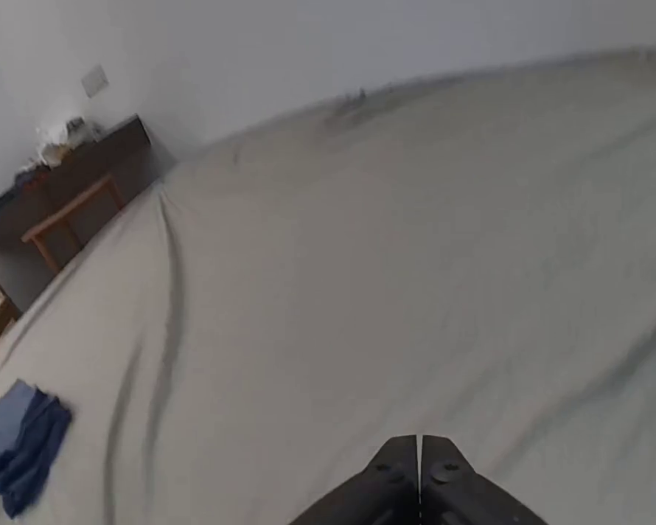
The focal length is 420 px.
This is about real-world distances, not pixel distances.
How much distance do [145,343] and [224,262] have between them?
198mm

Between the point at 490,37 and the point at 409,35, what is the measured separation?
0.265m

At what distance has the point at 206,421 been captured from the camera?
42.6cm

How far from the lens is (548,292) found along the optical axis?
1.245 ft

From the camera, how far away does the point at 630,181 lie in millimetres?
464

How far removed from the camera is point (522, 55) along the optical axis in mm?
1131

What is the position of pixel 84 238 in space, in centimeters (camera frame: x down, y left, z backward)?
(-9.6, 105.6, -163.9)

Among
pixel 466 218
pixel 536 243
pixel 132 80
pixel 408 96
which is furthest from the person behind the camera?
pixel 132 80

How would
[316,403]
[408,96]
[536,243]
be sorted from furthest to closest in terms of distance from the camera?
1. [408,96]
2. [536,243]
3. [316,403]

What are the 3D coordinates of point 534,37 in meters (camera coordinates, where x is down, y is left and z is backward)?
(-0.723, -0.615, -1.081)

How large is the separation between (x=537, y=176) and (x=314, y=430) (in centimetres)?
47.8

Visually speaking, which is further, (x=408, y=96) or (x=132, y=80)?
(x=132, y=80)

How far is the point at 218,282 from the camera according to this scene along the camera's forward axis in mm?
672

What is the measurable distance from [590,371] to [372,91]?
1283 mm

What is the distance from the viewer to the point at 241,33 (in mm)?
1400

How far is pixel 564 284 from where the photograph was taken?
37.8cm

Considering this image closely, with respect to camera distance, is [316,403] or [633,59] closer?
[316,403]

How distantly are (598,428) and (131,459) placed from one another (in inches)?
18.40

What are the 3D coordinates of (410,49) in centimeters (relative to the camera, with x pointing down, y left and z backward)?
(-70.5, -24.7, -125.1)

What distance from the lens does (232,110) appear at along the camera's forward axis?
160.2 cm

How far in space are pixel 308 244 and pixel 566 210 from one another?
15.14 inches

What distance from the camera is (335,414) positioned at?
0.369 meters

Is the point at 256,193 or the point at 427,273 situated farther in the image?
the point at 256,193
